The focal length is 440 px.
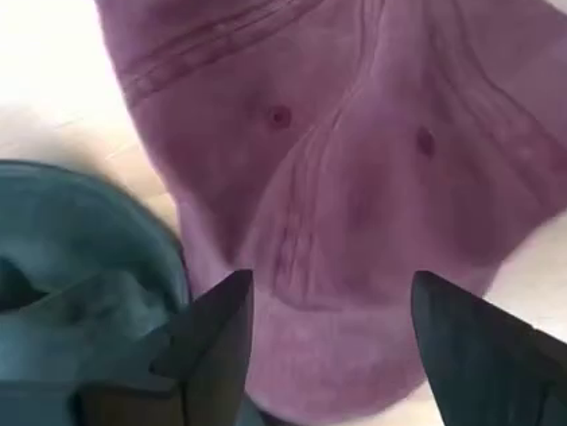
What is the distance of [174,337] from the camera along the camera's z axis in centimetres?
6.7

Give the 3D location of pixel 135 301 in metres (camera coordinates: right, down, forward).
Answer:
(-0.074, 0.044, 0.220)

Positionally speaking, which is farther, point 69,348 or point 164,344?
point 69,348

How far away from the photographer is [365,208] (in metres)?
0.180

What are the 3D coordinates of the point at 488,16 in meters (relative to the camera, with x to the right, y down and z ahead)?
(0.069, -0.066, 0.144)

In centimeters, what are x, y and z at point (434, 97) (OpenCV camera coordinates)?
(5.6, -4.3, 16.0)

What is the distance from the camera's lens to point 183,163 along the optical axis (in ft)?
0.637

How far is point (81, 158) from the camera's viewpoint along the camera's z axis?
0.759ft

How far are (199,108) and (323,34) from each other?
60 millimetres

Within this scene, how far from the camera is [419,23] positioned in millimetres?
150

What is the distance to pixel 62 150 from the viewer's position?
23.3cm

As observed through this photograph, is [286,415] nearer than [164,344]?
No

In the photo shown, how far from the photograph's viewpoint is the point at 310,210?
0.187 metres

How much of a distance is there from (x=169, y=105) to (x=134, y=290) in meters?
0.095

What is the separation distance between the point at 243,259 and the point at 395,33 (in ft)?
0.373

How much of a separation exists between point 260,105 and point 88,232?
115 mm

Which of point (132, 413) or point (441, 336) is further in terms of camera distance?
point (441, 336)

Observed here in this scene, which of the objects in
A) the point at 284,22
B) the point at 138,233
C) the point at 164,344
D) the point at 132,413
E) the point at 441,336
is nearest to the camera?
the point at 132,413

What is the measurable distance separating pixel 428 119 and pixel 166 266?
0.147 m

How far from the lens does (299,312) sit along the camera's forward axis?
204mm

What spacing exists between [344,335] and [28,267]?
0.542 feet

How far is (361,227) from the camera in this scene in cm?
18.3

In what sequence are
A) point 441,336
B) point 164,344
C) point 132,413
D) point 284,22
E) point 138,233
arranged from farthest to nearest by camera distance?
1. point 138,233
2. point 284,22
3. point 441,336
4. point 164,344
5. point 132,413
